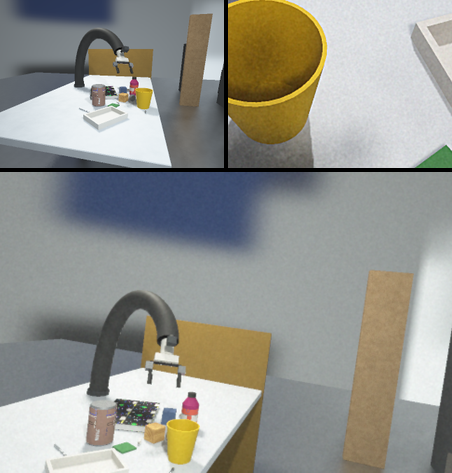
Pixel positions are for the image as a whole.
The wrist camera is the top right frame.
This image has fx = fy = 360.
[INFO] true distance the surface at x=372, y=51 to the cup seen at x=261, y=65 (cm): 11.3
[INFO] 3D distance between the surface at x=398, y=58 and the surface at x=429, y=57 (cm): 3.0
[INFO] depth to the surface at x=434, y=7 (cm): 39.8
